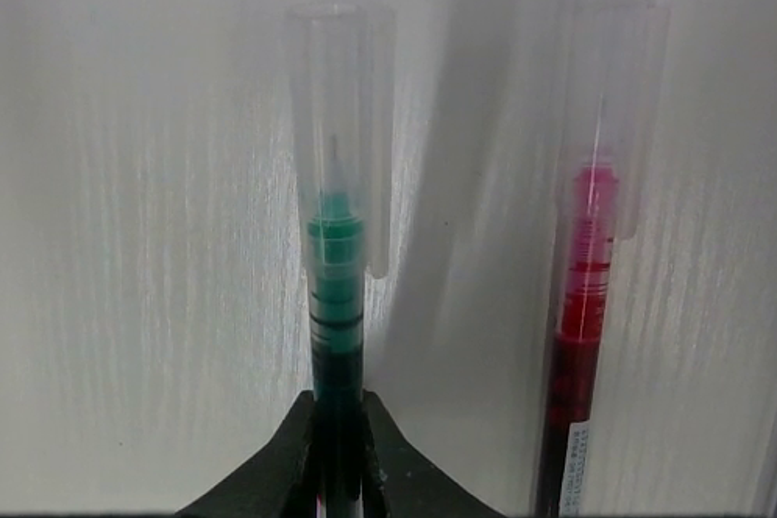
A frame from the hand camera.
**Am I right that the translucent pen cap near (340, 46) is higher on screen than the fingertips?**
yes

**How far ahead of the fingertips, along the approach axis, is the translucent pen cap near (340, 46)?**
0.050 meters

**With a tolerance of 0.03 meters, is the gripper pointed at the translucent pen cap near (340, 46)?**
no

